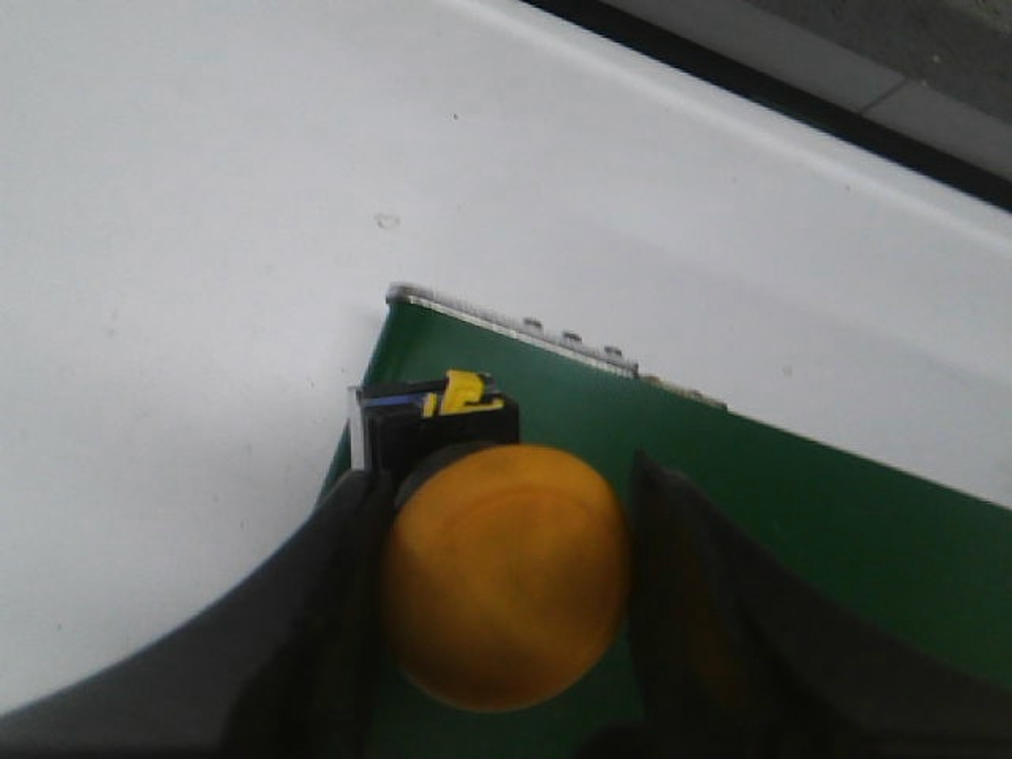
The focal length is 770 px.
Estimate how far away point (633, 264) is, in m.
0.322
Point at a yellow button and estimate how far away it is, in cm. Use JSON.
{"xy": [508, 549], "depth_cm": 11.0}
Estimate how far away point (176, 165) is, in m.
0.290
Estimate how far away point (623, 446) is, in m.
0.236
